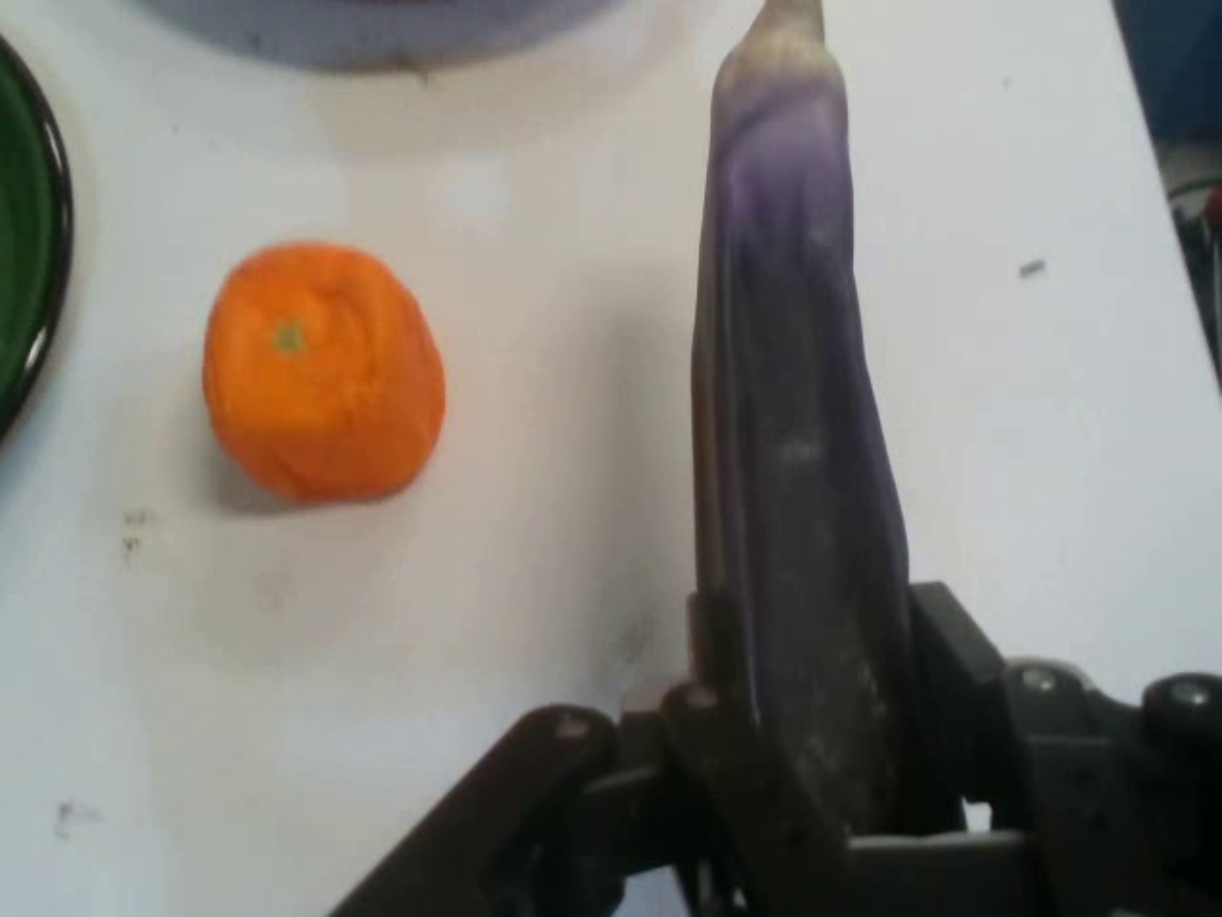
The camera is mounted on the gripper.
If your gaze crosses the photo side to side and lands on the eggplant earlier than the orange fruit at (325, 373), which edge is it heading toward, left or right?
left

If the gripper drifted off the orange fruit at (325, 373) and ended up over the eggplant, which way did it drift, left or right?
right

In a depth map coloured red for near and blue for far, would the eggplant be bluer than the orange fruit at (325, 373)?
no

